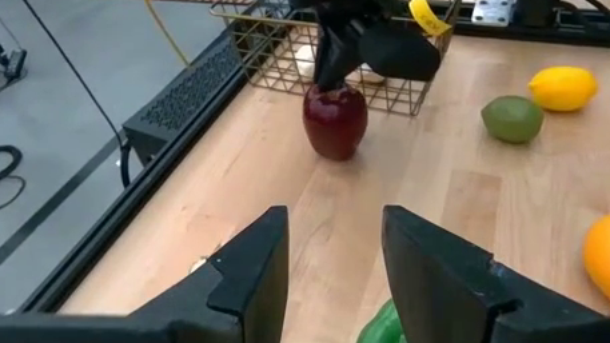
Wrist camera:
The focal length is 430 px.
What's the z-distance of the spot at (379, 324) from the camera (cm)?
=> 27.5 cm.
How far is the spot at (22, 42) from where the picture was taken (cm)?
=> 283.0 cm.
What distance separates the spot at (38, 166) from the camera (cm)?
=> 188.9 cm.
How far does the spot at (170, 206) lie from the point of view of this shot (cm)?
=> 46.5 cm.
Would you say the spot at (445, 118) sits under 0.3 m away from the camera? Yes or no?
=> No.
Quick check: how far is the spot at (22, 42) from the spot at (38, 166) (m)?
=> 1.459 m.
